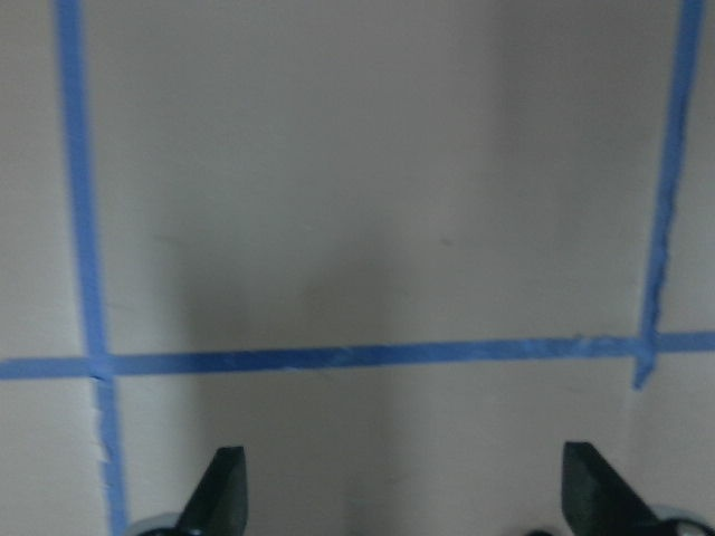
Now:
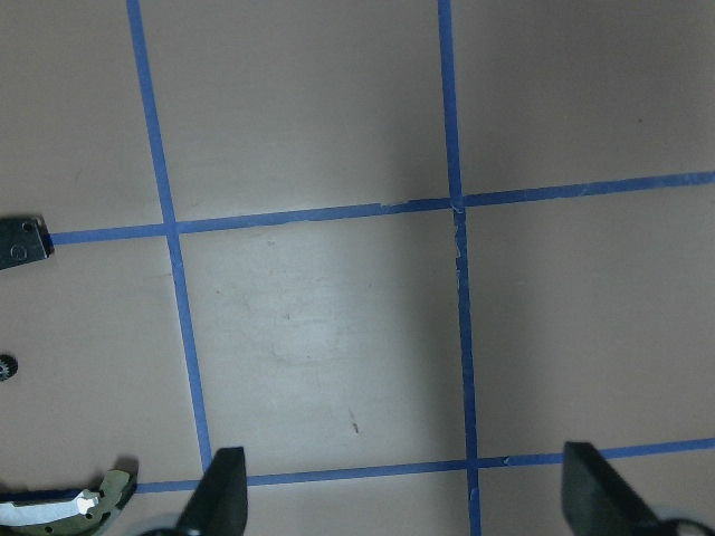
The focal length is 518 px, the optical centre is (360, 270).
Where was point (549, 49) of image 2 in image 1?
[264, 95]
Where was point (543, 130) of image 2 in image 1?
[258, 247]
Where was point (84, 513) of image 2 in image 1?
out of view
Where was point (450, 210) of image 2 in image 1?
[87, 379]
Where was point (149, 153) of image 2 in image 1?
out of view
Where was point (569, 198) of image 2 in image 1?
[310, 371]
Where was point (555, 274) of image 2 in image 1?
[289, 497]
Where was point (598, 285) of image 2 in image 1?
[365, 518]
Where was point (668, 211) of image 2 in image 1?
[490, 402]
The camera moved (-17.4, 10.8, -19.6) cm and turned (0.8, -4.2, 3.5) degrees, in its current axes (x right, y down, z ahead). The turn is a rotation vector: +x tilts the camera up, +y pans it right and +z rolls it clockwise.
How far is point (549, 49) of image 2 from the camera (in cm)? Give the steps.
In image 1: (264, 95)
Lens distortion: small
Without the rotation = (264, 95) rotated by (-0.8, 4.2, -3.5) degrees = (293, 110)
Disparity in x = 293 - 549 = -256 px
Pixels from centre = 293 - 360 = -67 px
Depth = (focal length * move right - pixels from centre * move ahead) / disparity = (518 * (-17.4) - (-67) * (-19.6)) / (-256) = (-9013.2 - 1313.2) / (-256) = -10326.4 / (-256) = 40.3 cm
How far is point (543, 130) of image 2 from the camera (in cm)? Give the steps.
In image 1: (258, 247)
Lens distortion: small
Without the rotation = (258, 247) rotated by (-0.8, 4.2, -3.5) degrees = (296, 260)
Disparity in x = 296 - 543 = -247 px
Pixels from centre = 296 - 360 = -64 px
Depth = (focal length * move right - pixels from centre * move ahead) / disparity = (518 * (-17.4) - (-64) * (-19.6)) / (-247) = (-9013.2 - 1254.4) / (-247) = -10267.6 / (-247) = 41.6 cm
